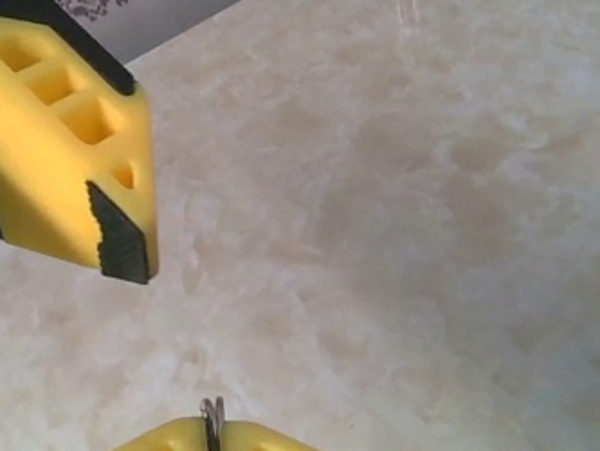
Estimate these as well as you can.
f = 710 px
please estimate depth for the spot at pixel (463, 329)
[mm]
424
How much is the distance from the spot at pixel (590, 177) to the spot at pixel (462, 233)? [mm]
91
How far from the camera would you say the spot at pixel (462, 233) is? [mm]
471
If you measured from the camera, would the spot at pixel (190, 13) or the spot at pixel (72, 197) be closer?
spot at pixel (72, 197)
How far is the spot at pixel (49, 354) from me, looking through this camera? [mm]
474
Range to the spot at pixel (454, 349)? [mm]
418
